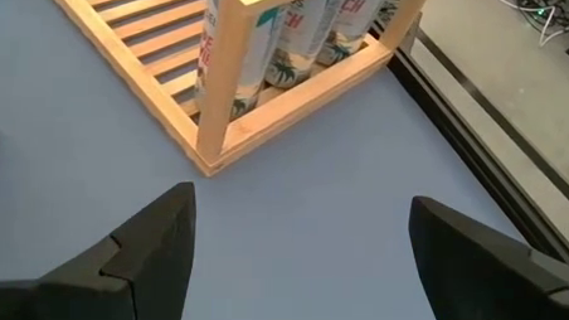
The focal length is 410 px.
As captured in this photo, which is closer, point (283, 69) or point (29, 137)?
point (29, 137)

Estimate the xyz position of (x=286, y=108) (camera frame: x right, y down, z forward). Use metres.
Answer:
(0.002, -0.044, 0.355)

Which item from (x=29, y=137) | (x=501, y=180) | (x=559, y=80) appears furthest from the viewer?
(x=559, y=80)

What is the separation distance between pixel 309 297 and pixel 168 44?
26.6 cm

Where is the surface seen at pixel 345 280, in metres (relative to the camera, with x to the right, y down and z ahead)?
(0.046, 0.091, 0.313)

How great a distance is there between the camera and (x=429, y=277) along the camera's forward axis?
101mm

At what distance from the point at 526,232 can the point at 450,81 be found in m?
1.78

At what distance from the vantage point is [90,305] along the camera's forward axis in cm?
3.5

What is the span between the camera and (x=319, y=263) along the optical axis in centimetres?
31.4

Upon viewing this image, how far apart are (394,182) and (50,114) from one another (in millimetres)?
299

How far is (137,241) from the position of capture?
0.07 meters

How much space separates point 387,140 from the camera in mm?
403

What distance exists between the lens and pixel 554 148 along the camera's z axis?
6.297 ft

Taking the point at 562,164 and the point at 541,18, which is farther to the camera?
the point at 541,18

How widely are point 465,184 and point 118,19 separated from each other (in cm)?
37.6

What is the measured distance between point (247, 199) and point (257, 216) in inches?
0.62

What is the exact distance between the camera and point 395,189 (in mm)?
372

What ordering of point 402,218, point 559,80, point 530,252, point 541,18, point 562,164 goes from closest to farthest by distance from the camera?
1. point 530,252
2. point 402,218
3. point 562,164
4. point 559,80
5. point 541,18

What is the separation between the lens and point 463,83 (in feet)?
6.60

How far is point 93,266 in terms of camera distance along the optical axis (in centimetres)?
5.8

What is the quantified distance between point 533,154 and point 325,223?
1.86 metres

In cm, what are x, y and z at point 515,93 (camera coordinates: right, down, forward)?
(117.1, -33.6, 207.3)
